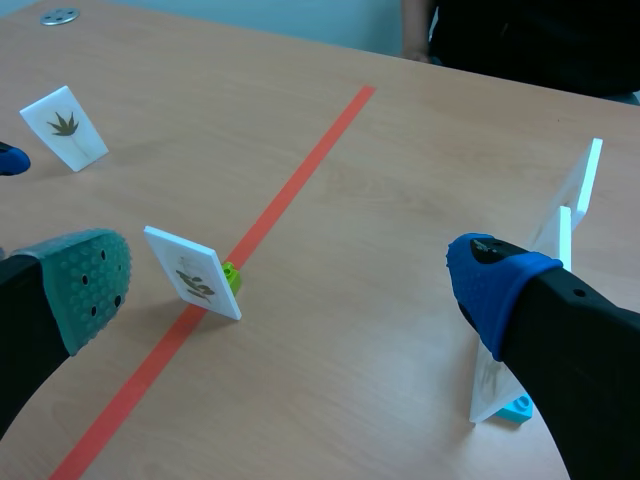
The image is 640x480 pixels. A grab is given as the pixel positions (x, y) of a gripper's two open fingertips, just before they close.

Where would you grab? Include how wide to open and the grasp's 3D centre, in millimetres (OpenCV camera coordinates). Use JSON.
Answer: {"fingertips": [[28, 140], [90, 105]], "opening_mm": 79, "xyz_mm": [-308, -134, 448]}

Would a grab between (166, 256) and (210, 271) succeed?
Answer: No

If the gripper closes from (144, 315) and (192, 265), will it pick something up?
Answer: No

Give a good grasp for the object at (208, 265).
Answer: [[145, 249], [234, 279]]

